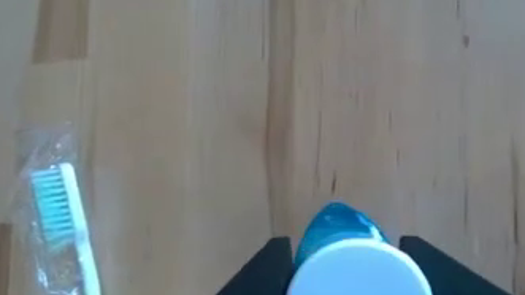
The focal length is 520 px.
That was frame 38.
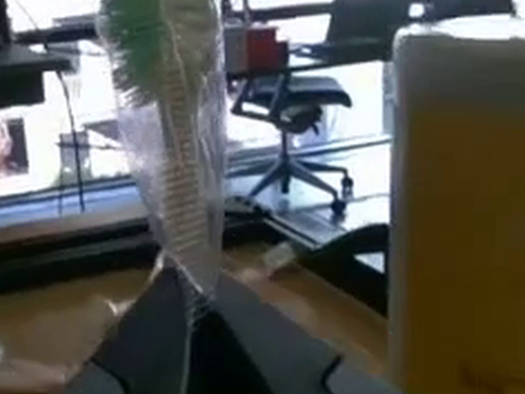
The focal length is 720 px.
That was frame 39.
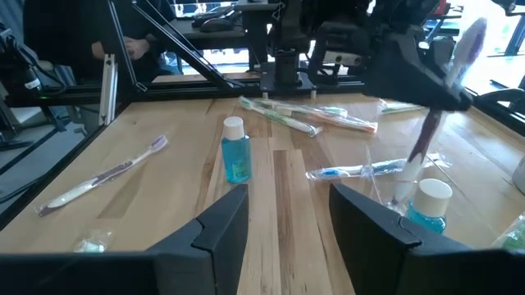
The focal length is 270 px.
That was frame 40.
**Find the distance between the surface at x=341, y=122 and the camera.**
I'd estimate 18.3 inches.

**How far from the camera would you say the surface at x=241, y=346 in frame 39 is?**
3.1 inches or so.

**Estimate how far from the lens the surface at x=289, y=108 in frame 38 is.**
It's 6.9 inches away.

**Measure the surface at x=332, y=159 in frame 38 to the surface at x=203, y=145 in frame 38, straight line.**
roughly 1.9 inches

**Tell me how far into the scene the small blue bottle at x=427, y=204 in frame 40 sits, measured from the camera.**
Approximately 7.5 inches.

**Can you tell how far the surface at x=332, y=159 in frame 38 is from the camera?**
6.5 inches, roughly.

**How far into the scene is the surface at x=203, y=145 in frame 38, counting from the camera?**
7.4 inches.

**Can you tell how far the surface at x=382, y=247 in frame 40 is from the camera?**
It's 2.6 inches away.

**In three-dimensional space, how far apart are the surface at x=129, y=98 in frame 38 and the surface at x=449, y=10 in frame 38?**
I get 4.8 inches.

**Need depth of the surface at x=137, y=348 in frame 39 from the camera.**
Around 3.0 inches.

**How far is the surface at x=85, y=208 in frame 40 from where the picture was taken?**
Estimated at 12.5 inches.

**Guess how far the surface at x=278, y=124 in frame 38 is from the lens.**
I'd estimate 6.9 inches.

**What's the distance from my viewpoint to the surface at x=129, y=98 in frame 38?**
The depth is 8.1 inches.

